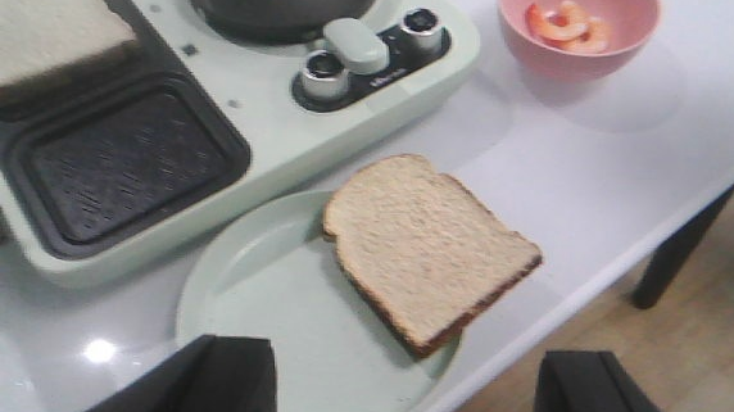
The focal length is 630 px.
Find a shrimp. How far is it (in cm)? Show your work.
Position in the image: (552, 31)
Edges: (527, 17), (578, 36)
Apparent size = √((578 - 527)² + (36 - 17)²) = 54 px
True size ≈ 4.9 cm
Depth = focal length × true size / apparent size = 630 × 4.9 / 54 = 57.2 cm
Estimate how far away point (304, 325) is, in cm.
41.7
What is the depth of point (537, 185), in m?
0.493
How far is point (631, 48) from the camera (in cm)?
48.4
